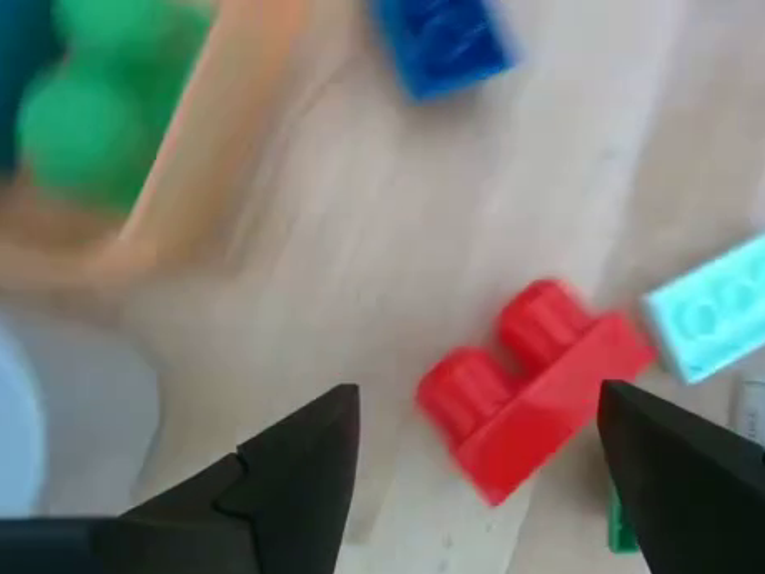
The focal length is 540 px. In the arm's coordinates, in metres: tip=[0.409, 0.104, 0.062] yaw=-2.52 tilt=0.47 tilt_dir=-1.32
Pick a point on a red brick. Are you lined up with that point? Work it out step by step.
Red brick: at (531, 386)
Where the gripper would land: (440, 387)
Error right in the picture ≈ 0.024 m
Error up in the picture ≈ 0.000 m
Picture right, in the arm's axes = (cos(yaw), sin(yaw)) = (cos(-2.52), sin(-2.52)) = (-0.813, -0.582)
Picture up, in the arm's axes = (-sin(yaw), cos(yaw)) = (0.582, -0.813)
Move = error right · picture right + error up · picture up = 0.024 · (-0.813, -0.582) + 0.000 · (0.582, -0.813) = (-0.020, -0.014) m
Target = tip + move = (0.409, 0.104) + (-0.020, -0.014) = (0.389, 0.090) m
Length of the move = √((-0.020)² + (-0.014)²) = 0.024 m
Lined up (within 0.02 m)? 0.024 ≥ 0.02, so no
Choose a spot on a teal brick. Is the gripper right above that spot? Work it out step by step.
Teal brick: at (739, 300)
Where the gripper would land: (440, 387)
Error right in the picture ≈ 0.103 m
Error up in the picture ≈ 0.025 m
Picture right, in the arm's axes = (cos(yaw), sin(yaw)) = (cos(-2.52), sin(-2.52)) = (-0.813, -0.582)
Picture up, in the arm's axes = (-sin(yaw), cos(yaw)) = (0.582, -0.813)
Move = error right · picture right + error up · picture up = 0.103 · (-0.813, -0.582) + 0.025 · (0.582, -0.813) = (-0.069, -0.080) m
Target = tip + move = (0.409, 0.104) + (-0.069, -0.080) = (0.340, 0.024) m
Length of the move = √((-0.069)² + (-0.080)²) = 0.106 m
Lined up (within 0.02 m)? 0.106 ≥ 0.02, so no
